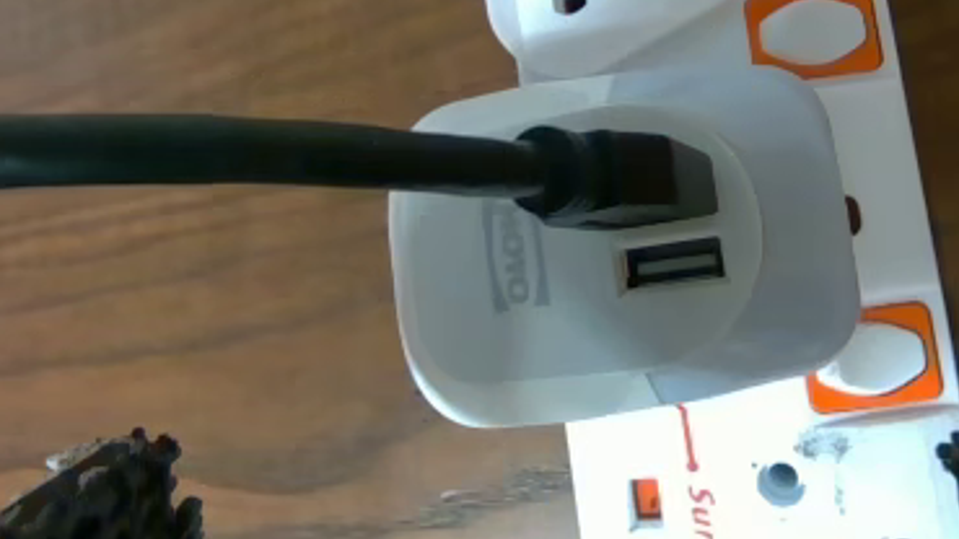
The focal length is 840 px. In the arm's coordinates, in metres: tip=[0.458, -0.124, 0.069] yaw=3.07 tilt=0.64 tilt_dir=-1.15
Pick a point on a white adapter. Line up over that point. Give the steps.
White adapter: pixel (571, 325)
Going straight down, the gripper lands at: (638, 420)
Gap right in the image ~ -0.002 m
Gap up in the image ~ 0.017 m
Image right, in the arm's axes = (cos(yaw), sin(yaw)) = (cos(3.07), sin(3.07)) = (-0.997, 0.072)
Image up, in the arm's axes = (-sin(yaw), cos(yaw)) = (-0.072, -0.997)
Move = gap right * image right + gap up * image up = -0.002 * (-0.997, 0.072) + 0.017 * (-0.072, -0.997) = (0.001, -0.017) m
Goal = tip + move = (0.458, -0.124) + (0.001, -0.017) = (0.459, -0.141) m
Length of the move = sqrt(0.001**2 + (-0.017)**2) = 0.017 m
Lined up before the move (within 0.02 m)? 0.017 < 0.02, so yes
